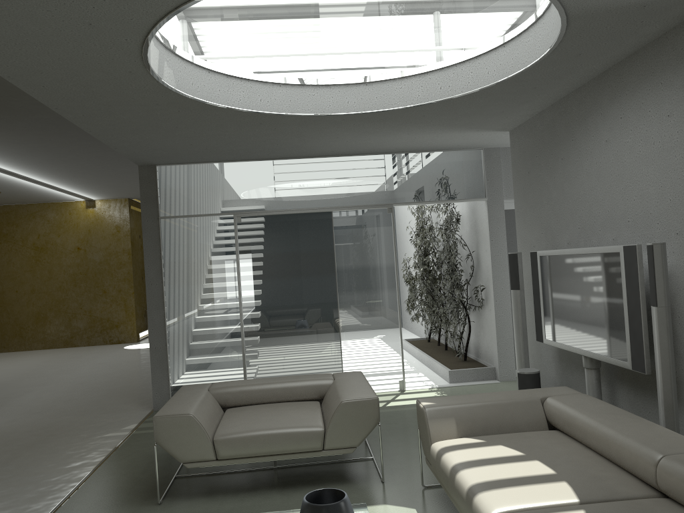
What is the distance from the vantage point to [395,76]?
477 cm

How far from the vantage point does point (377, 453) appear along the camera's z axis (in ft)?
14.9

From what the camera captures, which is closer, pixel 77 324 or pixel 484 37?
pixel 484 37

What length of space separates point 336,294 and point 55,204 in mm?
9429

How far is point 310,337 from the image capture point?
660cm

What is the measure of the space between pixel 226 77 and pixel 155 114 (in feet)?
2.03

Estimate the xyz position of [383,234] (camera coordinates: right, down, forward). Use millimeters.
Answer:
(464, -245, 6690)

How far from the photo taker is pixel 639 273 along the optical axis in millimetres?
3518

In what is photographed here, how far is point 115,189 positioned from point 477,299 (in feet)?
26.5

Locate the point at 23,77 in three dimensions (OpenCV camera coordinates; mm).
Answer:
(-1888, -1064, 3514)

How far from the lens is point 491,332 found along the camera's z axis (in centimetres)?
697

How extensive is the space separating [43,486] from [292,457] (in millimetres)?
1929

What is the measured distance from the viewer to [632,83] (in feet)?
12.6

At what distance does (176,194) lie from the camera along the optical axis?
6556mm

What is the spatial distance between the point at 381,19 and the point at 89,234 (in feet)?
37.5

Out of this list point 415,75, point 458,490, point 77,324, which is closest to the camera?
point 458,490

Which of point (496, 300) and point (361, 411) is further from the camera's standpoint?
point (496, 300)

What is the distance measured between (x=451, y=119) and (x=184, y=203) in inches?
121

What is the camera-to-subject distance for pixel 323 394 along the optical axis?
15.2 ft

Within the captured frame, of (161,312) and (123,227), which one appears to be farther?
(123,227)

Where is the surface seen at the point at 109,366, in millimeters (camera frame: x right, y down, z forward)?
(-3953, 1866, 10060)

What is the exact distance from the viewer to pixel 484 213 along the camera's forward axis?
6.95m

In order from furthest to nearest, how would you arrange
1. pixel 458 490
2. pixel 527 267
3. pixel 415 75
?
pixel 527 267
pixel 415 75
pixel 458 490
